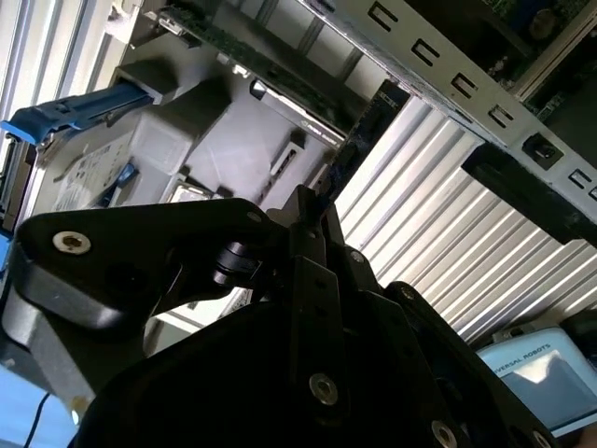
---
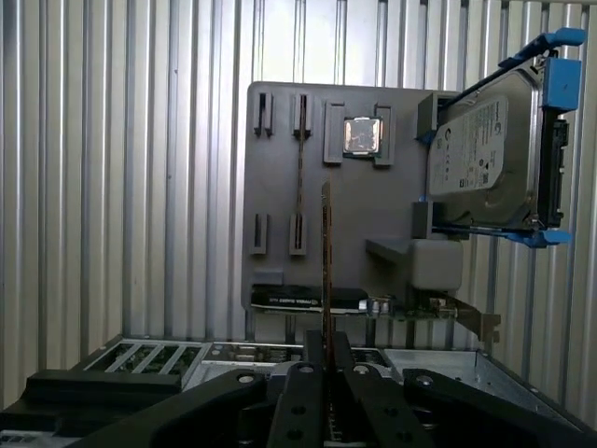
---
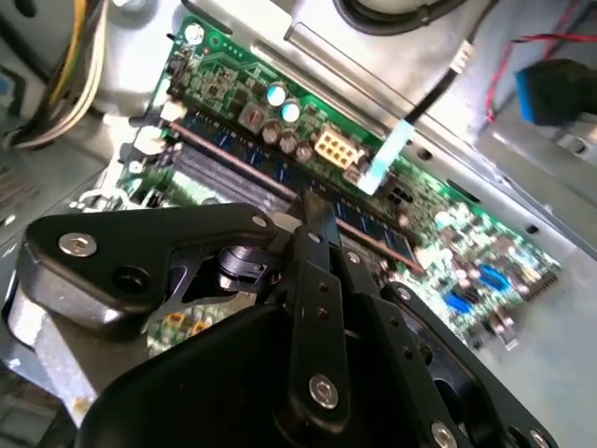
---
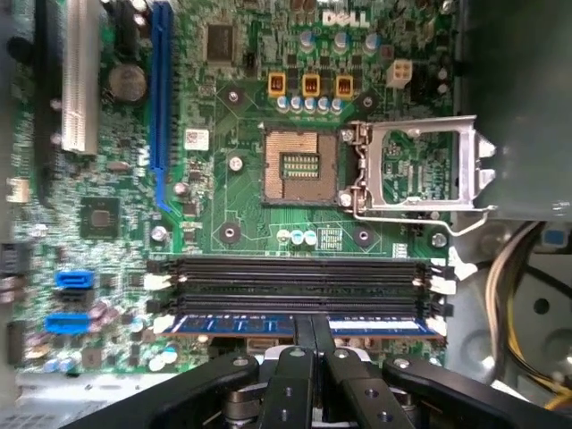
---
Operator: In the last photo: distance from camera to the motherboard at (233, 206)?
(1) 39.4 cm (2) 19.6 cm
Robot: (2)
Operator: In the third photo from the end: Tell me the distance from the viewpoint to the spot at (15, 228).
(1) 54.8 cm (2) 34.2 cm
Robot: (2)
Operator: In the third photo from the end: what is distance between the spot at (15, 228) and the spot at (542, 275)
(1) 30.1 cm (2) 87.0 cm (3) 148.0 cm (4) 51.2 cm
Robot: (4)
